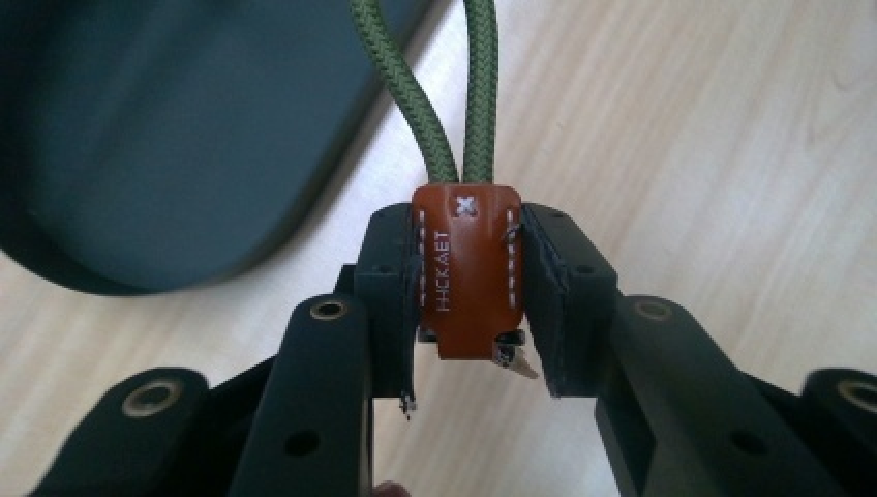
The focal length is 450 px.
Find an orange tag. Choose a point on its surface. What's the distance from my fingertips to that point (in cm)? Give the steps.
Where the fingertips would meet: at (458, 229), depth ≈ 10.8 cm
Orange tag: at (466, 214), depth ≈ 9.8 cm
Ahead = object depth − fingertip depth = 9.8 − 10.8 = -1.0 cm
Right of the fingertips ≈ 0.1 cm
Down from the fingertips ≈ -0.3 cm
Total distance = √(ahead² + right² + down²) = √((-1.0)² + 0.1² + (-0.3)²) = 1.0 cm
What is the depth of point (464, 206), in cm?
9.8
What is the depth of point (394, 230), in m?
0.095
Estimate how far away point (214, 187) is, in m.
0.206
